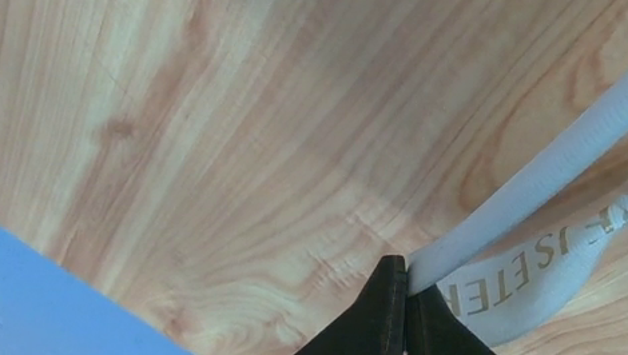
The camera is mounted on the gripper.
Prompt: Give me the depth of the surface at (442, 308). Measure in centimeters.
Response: 10.6 centimeters

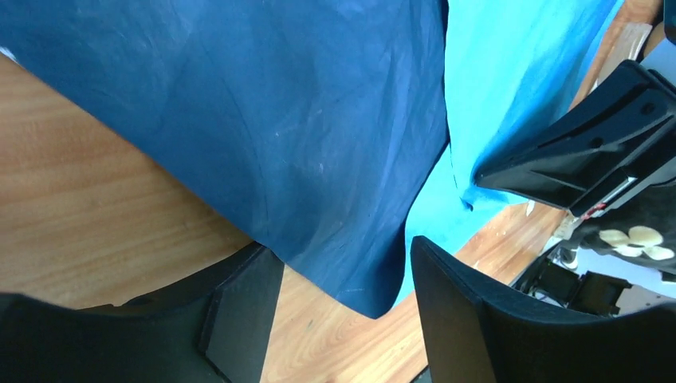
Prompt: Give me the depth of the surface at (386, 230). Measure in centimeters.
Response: 21.2 centimeters

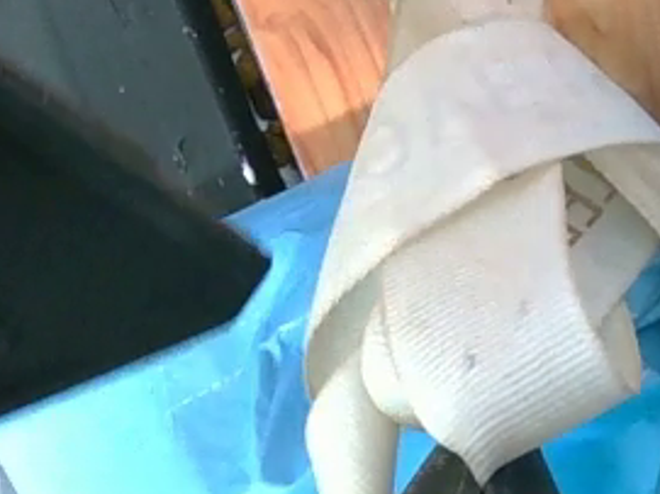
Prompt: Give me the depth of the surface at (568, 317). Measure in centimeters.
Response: 11.5 centimeters

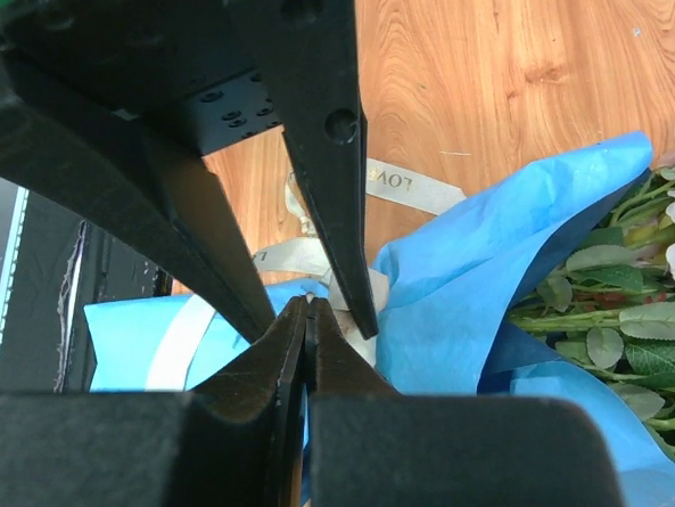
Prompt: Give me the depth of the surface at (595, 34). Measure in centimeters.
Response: 38.4 centimeters

